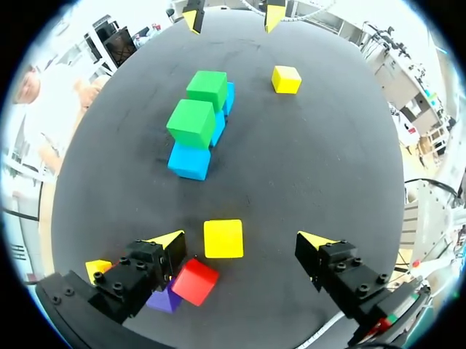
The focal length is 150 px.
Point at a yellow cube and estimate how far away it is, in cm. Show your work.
Location: (222, 234)
Opposite edges: (204, 240), (242, 238)
Size in pixels = sqrt((242 - 204)^2 + (240 - 238)^2) = 38 px
True size: about 2.9 cm
Depth = focal length * true size / size in pixels = 150 * 2.9 / 38 = 11.4 cm
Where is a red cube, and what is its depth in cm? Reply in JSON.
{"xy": [194, 283], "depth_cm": 10.0}
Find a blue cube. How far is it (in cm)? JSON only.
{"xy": [188, 161], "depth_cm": 12.7}
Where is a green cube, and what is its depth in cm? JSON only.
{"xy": [191, 123], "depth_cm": 10.4}
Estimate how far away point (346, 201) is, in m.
0.15
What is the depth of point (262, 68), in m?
0.20
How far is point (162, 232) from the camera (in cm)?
13.8
